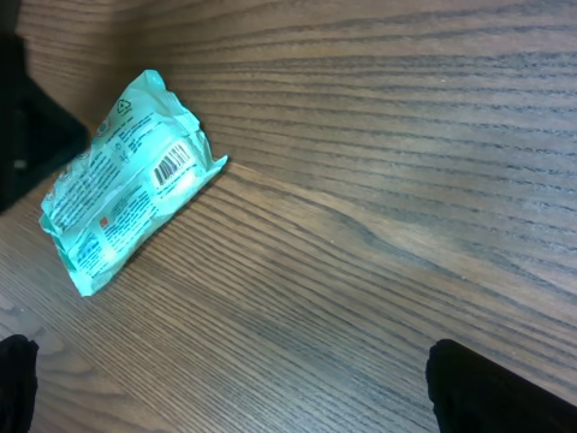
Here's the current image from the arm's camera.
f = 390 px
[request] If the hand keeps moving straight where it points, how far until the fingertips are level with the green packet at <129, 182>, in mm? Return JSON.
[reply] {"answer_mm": 144}
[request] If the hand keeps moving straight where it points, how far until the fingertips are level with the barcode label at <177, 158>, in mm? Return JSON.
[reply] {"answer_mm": 136}
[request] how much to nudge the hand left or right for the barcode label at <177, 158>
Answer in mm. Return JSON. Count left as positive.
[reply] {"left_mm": 36}
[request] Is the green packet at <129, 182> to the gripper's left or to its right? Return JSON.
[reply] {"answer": "left"}
